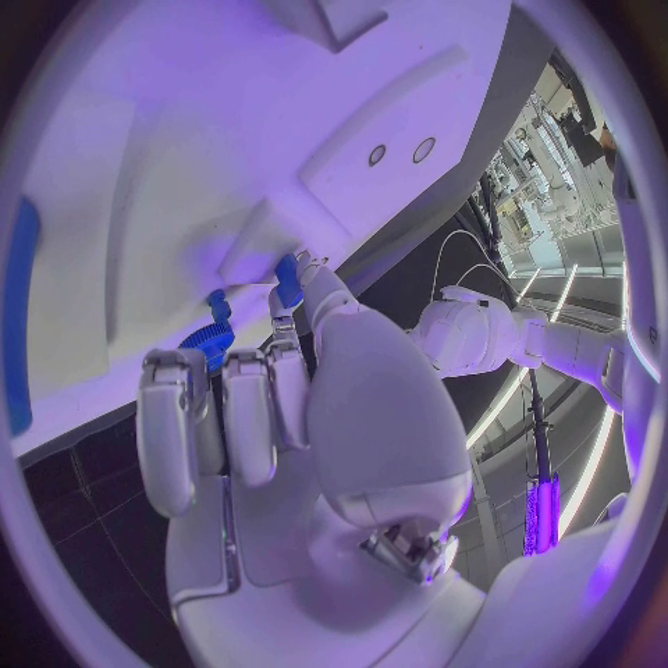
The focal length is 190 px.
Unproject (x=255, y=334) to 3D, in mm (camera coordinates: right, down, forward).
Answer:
(-104, 1, 256)

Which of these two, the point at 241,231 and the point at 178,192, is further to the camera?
the point at 241,231

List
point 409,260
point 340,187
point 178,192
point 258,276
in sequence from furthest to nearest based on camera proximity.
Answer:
point 409,260 → point 258,276 → point 340,187 → point 178,192

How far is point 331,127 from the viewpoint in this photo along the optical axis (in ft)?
0.216

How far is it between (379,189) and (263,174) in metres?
0.094

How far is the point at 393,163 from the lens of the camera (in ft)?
0.337

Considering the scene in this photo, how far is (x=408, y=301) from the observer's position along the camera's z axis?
65.0 centimetres

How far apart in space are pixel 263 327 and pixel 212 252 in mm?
177

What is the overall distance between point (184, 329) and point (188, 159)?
0.111 metres

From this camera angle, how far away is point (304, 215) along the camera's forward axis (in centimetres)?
10.9

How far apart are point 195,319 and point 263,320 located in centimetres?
11.5

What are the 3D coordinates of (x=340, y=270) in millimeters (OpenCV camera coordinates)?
(17, -73, 263)

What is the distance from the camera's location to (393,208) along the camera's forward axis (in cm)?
17.5

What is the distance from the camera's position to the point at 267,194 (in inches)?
3.12

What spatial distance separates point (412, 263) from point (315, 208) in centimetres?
61.4

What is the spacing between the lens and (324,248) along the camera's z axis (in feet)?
0.518

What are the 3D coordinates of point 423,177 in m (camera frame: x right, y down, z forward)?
(0.095, -0.124, 0.147)

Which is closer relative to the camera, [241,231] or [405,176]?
[241,231]

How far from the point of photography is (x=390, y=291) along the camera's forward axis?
2.103ft

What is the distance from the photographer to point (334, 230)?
0.148m

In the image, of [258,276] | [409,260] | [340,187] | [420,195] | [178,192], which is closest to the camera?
[178,192]

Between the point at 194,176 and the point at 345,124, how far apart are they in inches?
2.69

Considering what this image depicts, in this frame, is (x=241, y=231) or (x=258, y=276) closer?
(x=241, y=231)
